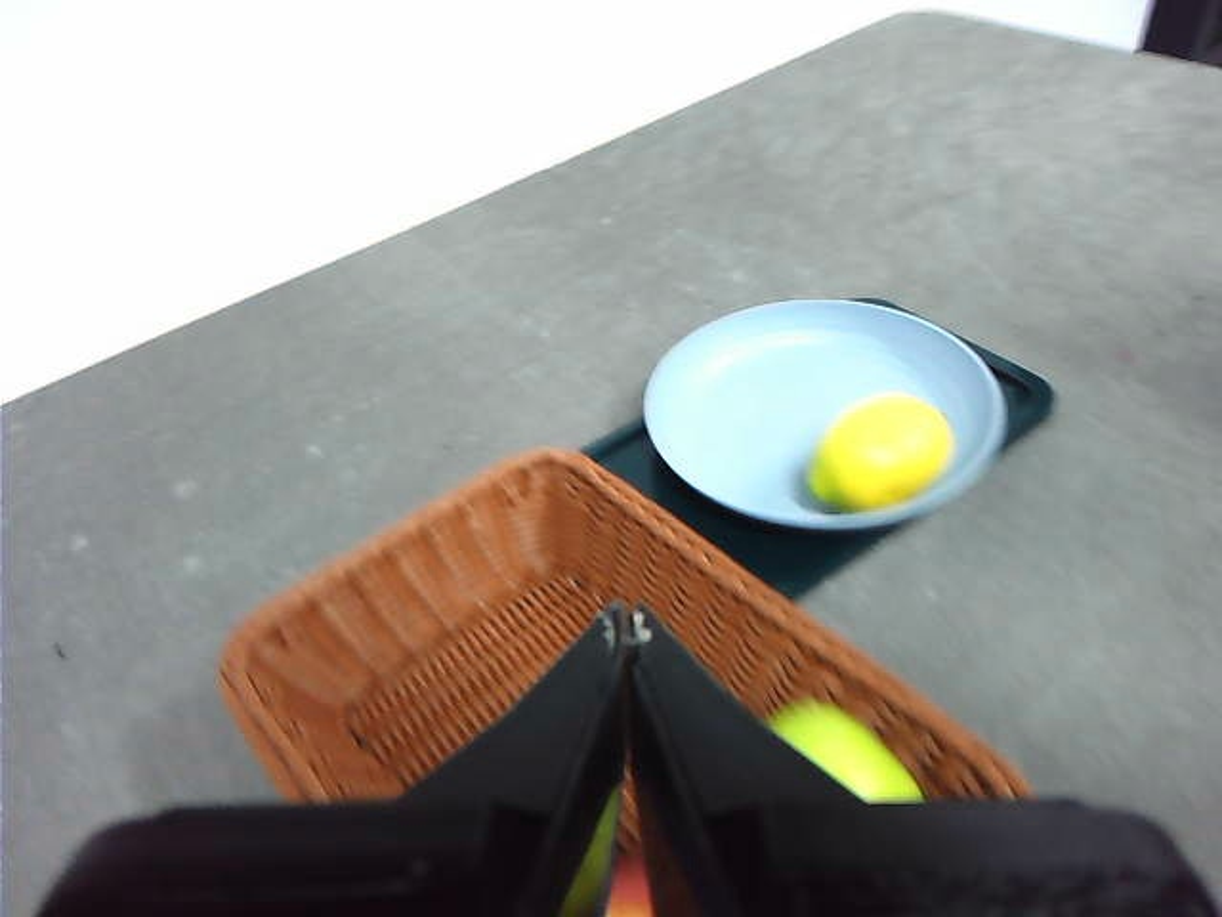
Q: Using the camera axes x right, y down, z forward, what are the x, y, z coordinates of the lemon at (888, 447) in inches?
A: (5.3, -0.2, 17.3)
